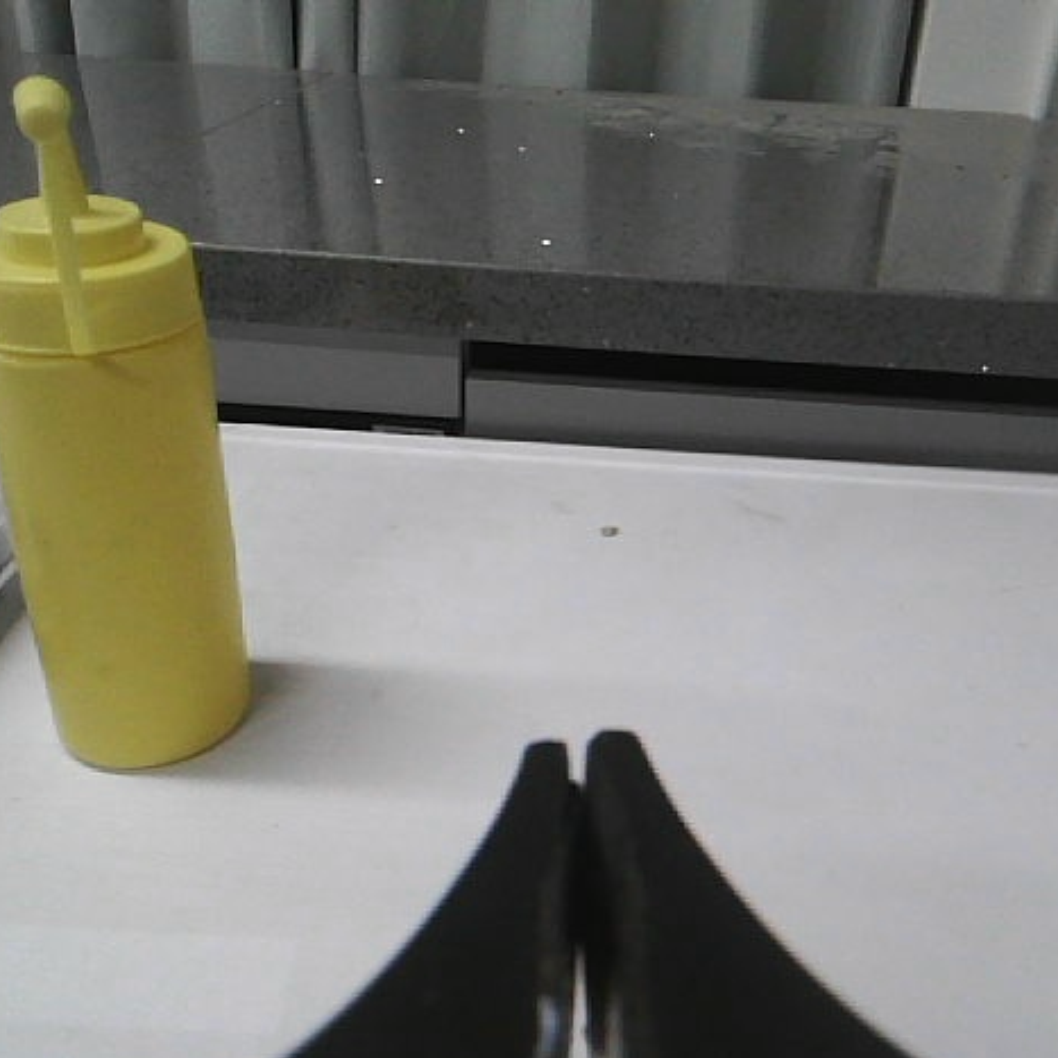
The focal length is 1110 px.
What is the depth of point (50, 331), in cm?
28.8
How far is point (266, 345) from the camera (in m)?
0.587
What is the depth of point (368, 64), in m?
1.082
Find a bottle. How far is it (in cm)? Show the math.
Pixel: (107, 490)
Opposite edges: (39, 75), (160, 766)
Span in pixels = sqrt((160 - 39)^2 + (766 - 75)^2) = 702 px
True span: about 20.5 cm
Distance = focal length * true span / span in pixels = 1110 * 20.5 / 702 = 32.4 cm
